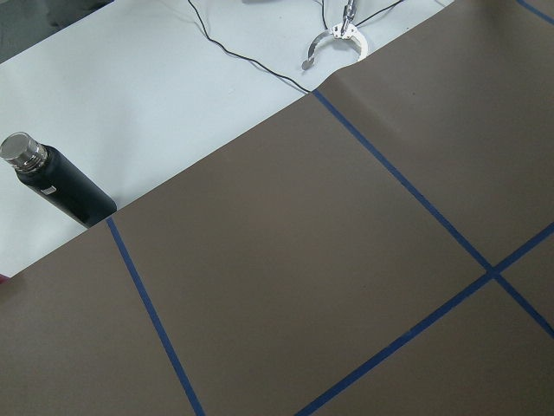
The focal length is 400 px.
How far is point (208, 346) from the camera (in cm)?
52.5
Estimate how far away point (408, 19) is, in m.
0.883
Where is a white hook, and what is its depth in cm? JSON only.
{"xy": [338, 32], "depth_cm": 86.9}
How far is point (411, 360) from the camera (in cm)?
47.9
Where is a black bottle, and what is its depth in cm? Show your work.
Position in the image: (61, 177)
Edges: (42, 196), (71, 162)
Size in pixels = √((71 − 42)² + (196 − 162)²) = 45 px
Physical size ≈ 6.9 cm
Distance = focal length × physical size ÷ size in pixels = 400 × 6.9 ÷ 45 = 61.3 cm
